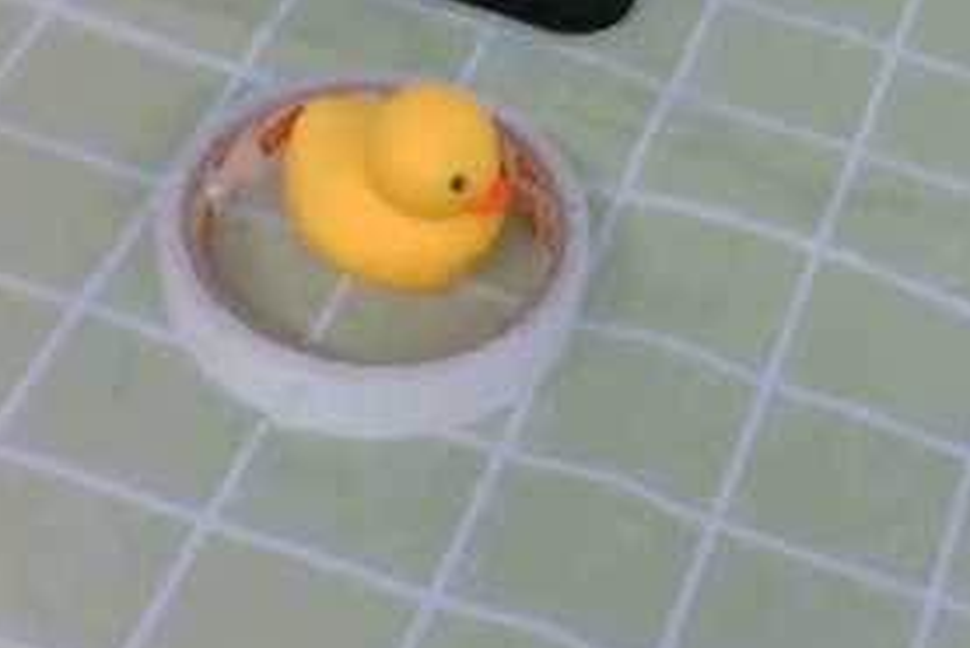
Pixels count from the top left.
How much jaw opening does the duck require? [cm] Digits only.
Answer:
4.9
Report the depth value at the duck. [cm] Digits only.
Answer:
44.5
